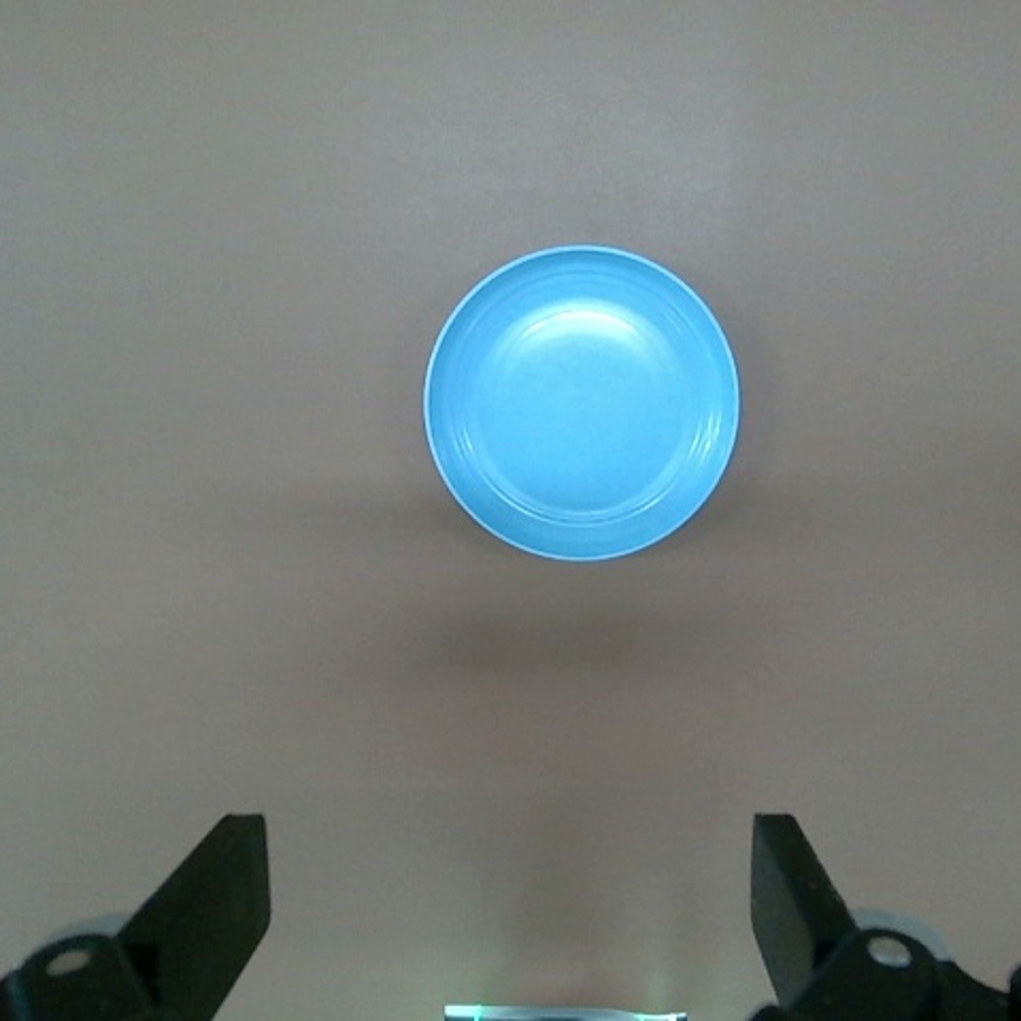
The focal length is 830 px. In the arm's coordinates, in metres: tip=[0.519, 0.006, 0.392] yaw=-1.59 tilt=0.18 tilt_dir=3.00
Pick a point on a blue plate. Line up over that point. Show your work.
Blue plate: at (583, 373)
Going straight down, the gripper lands at: (560, 456)
Error right in the picture ~ 0.015 m
Error up in the picture ~ 0.053 m
Picture right, in the arm's axes = (cos(yaw), sin(yaw)) = (cos(-1.59), sin(-1.59)) = (-0.019, -1.000)
Picture up, in the arm's axes = (-sin(yaw), cos(yaw)) = (1.000, -0.019)
Move = error right * picture right + error up * picture up = 0.015 * (-0.019, -1.000) + 0.053 * (1.000, -0.019) = (0.053, -0.016) m
Target = tip + move = (0.519, 0.006) + (0.053, -0.016) = (0.572, -0.010) m
Distance to move = sqrt(0.053**2 + (-0.016)**2) = 0.055 m
Lined up before moving (within 0.02 m)? 0.055 >= 0.02, so no
